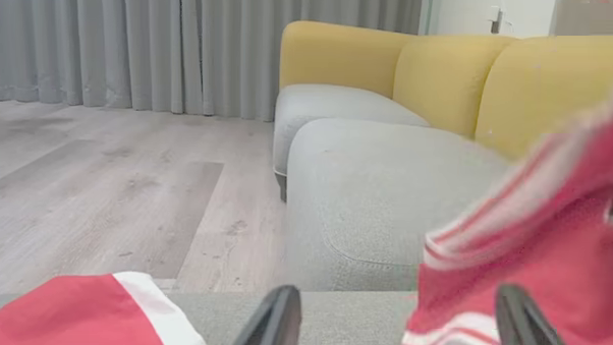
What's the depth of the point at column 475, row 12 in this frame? 2.52 m.
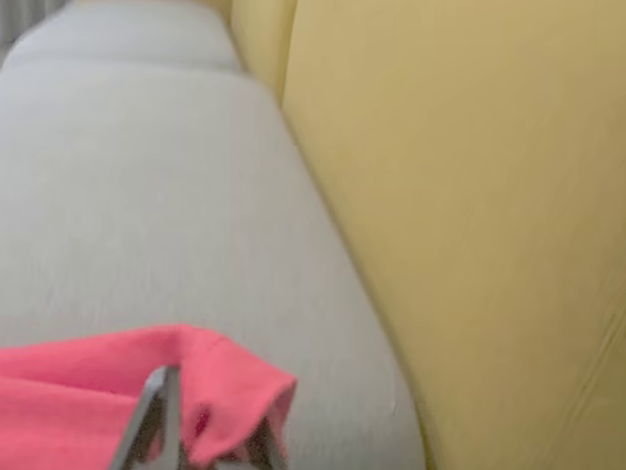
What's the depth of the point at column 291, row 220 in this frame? 0.66 m.
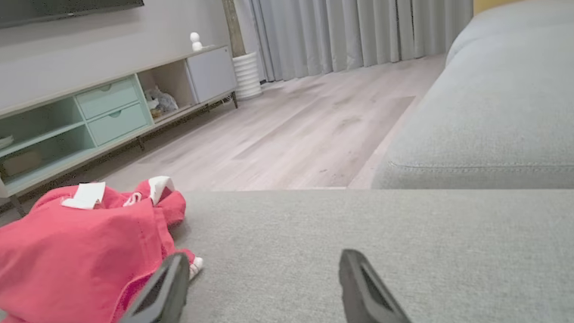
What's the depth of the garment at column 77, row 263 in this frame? 0.24 m.
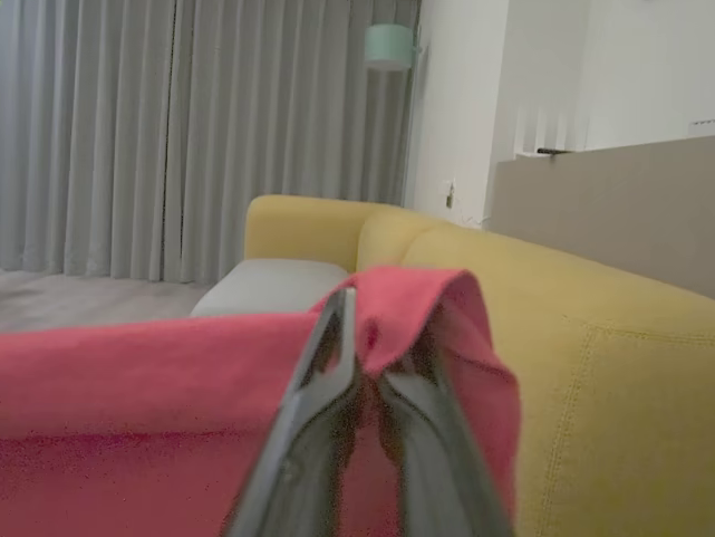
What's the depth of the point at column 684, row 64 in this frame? 1.25 m.
